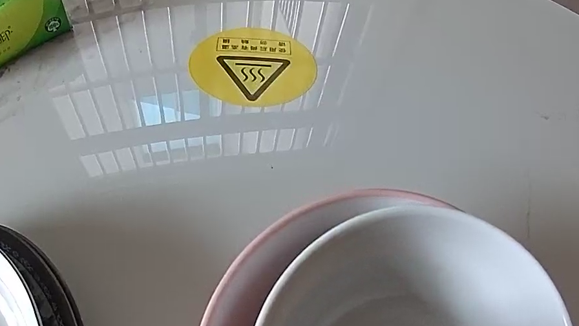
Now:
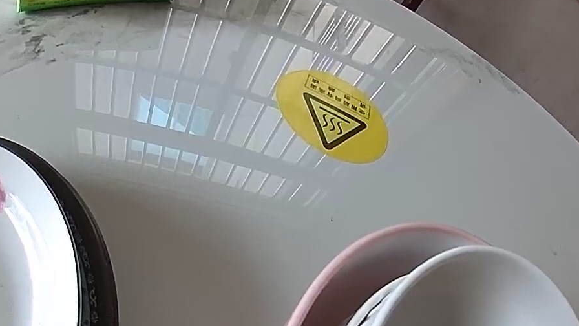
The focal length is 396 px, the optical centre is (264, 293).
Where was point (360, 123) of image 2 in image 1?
[283, 61]
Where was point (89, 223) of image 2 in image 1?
[40, 261]
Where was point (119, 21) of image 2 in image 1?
[32, 69]
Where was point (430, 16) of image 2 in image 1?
out of view
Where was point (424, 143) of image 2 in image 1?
[359, 54]
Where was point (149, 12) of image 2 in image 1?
[56, 48]
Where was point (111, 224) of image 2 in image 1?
[70, 251]
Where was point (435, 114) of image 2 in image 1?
[367, 21]
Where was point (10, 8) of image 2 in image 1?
out of view
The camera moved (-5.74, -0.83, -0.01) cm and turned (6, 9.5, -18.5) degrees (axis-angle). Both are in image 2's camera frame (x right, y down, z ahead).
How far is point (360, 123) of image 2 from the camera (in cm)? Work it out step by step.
In image 1: (283, 61)
Lens distortion: too large to triangulate
Depth ≈ 29.4 cm
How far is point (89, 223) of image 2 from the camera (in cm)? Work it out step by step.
In image 1: (40, 261)
Lens distortion: too large to triangulate
Depth ≈ 16.3 cm
